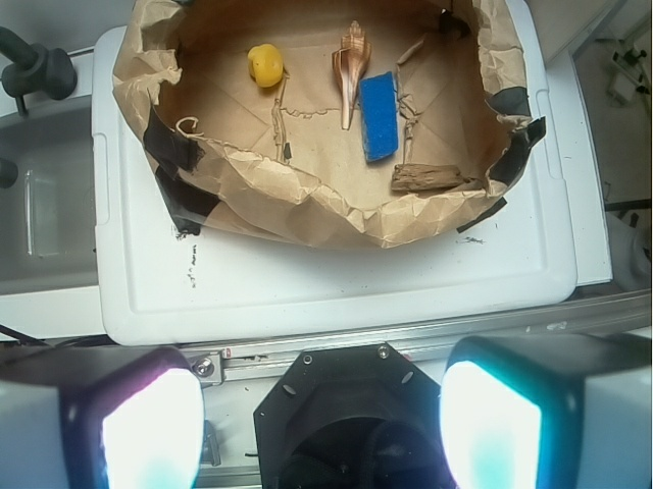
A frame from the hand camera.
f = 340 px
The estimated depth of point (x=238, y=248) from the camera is 28.9 cm.
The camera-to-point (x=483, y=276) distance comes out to 28.3 cm.
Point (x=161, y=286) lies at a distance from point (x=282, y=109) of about 18.5 cm.
